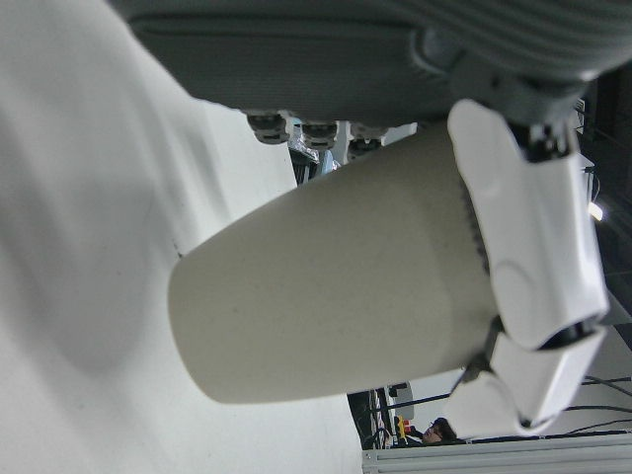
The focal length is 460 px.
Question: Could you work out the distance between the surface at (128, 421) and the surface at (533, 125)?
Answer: 17.0 centimetres

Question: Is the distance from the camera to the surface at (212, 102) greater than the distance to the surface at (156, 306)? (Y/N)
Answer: N

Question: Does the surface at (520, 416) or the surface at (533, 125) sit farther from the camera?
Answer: The surface at (520, 416)

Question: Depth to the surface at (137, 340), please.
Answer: 18.5 centimetres

